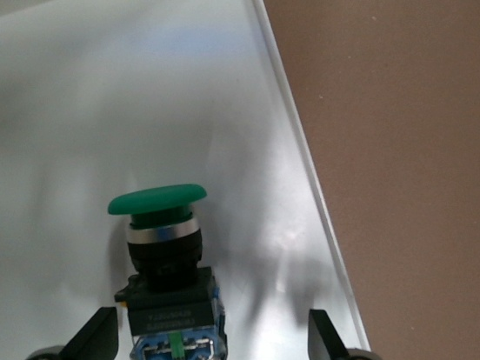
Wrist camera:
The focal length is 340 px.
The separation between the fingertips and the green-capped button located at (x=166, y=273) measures 1.9 inches.
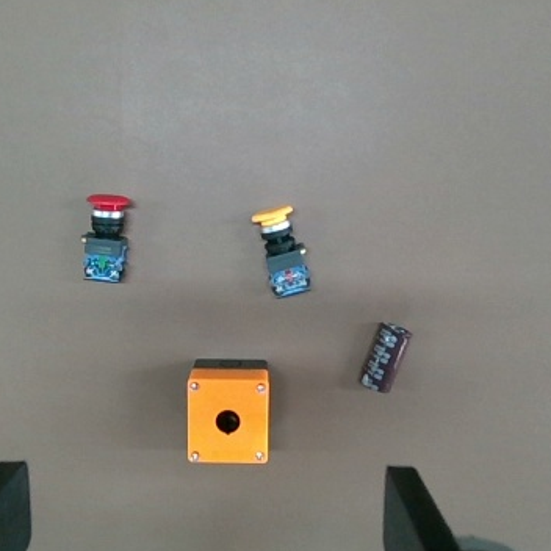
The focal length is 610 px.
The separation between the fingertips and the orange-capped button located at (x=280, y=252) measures 15.7 inches.
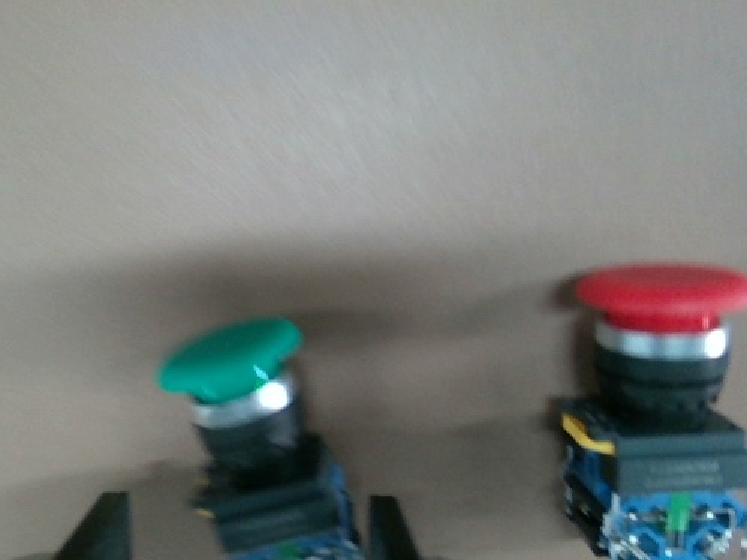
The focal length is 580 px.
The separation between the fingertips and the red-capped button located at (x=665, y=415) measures 4.4 inches.
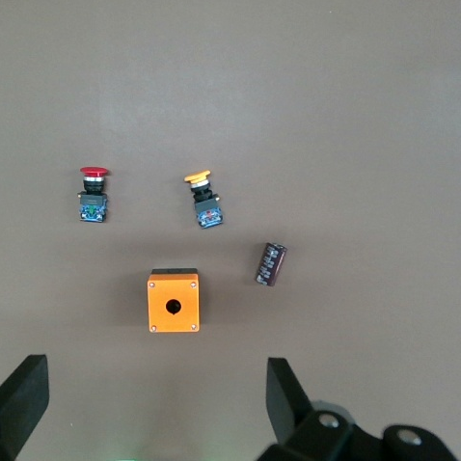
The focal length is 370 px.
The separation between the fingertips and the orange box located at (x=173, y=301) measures 15.3 inches.
